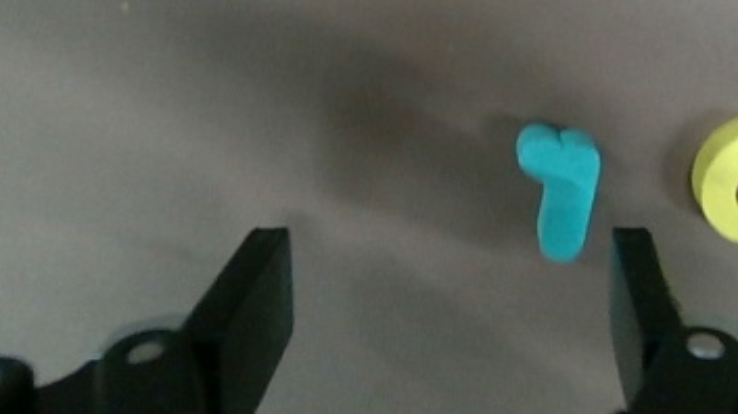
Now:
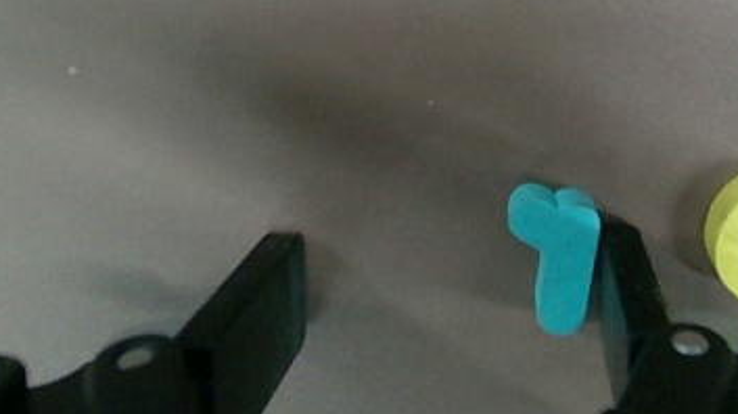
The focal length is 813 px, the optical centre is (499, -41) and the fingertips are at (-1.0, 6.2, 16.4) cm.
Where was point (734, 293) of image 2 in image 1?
[716, 229]
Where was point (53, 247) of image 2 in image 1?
[64, 213]
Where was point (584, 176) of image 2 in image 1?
[586, 119]
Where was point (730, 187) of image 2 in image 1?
[717, 133]
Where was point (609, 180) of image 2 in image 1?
[609, 123]
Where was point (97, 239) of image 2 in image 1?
[107, 205]
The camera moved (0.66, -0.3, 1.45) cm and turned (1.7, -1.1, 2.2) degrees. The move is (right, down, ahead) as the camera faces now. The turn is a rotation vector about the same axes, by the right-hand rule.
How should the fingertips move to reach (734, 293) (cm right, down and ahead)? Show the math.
In image 1: (716, 229)
Lens distortion: small
Without the rotation = (716, 229) rotated by (-1.7, 1.1, -2.2) degrees = (746, 249)
Parallax in y = 249 - 293 = -44 px
Pixels from centre = 249 - (-41) = 290 px
Depth = (focal length * move down - pixels from centre * move ahead) / parallax = (813 * (-0.3) - 290 * 1.45) / (-44) = (-243.9 - 420.5) / (-44) = -664.4 / (-44) = 15.1 cm
Right of the camera = (x - centre x) * depth / focal length = (734 - 499) * 15.1 / 813 = 4.4 cm
Down from the camera = (y - centre y) * depth / focal length = (293 - (-41)) * 15.1 / 813 = 6.2 cm
Offset = (right, down, depth) - fingertips = (4.4, 6.2, 15.1) - (-1.0, 6.2, 16.4) = (5.4, 0.0, -1.3) cm
Would closing now pinch that exact spot? no
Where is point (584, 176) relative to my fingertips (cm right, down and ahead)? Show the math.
In image 1: (586, 119)
Lens distortion: small
Without the rotation = (586, 119) rotated by (-1.7, 1.1, -2.2) degrees = (609, 141)
Parallax in y = 141 - 176 = -35 px
Pixels from centre = 141 - (-41) = 182 px
Depth = (focal length * move down - pixels from centre * move ahead) / parallax = (813 * (-0.3) - 182 * 1.45) / (-35) = (-243.9 - 263.9) / (-35) = -507.8 / (-35) = 14.5 cm
Right of the camera = (x - centre x) * depth / focal length = (584 - 499) * 14.5 / 813 = 1.5 cm
Down from the camera = (y - centre y) * depth / focal length = (176 - (-41)) * 14.5 / 813 = 3.9 cm
Offset = (right, down, depth) - fingertips = (1.5, 3.9, 14.5) - (-1.0, 6.2, 16.4) = (2.5, -2.3, -1.9) cm
Would closing now pinch that exact spot? no
